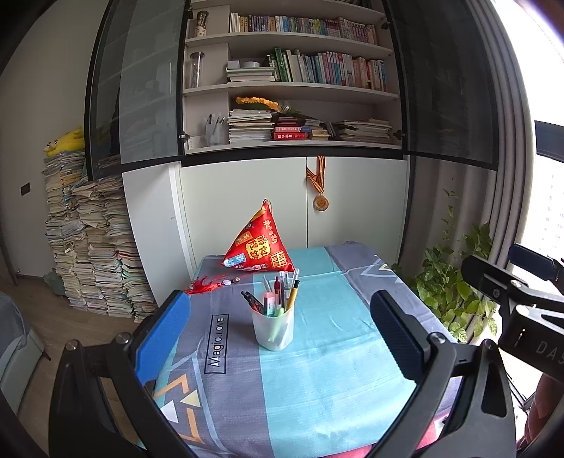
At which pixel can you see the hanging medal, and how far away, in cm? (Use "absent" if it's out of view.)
(321, 203), 90.8 centimetres
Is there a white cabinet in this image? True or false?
True.
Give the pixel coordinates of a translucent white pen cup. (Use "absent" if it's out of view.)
(273, 329)
